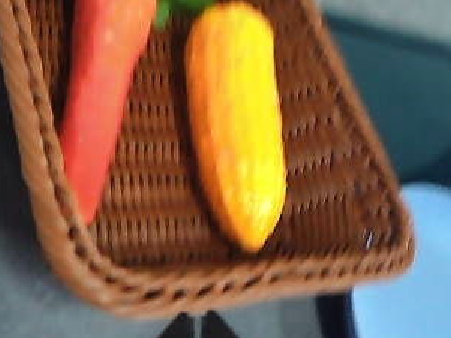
- Split the photo with one vertical cut so the orange carrot and the corn land in different parts: is the orange carrot in the right or left part?
- left
- If a spotlight sweeping sideways lit the corn first and then the orange carrot, which way was it moving, left or right?
- left
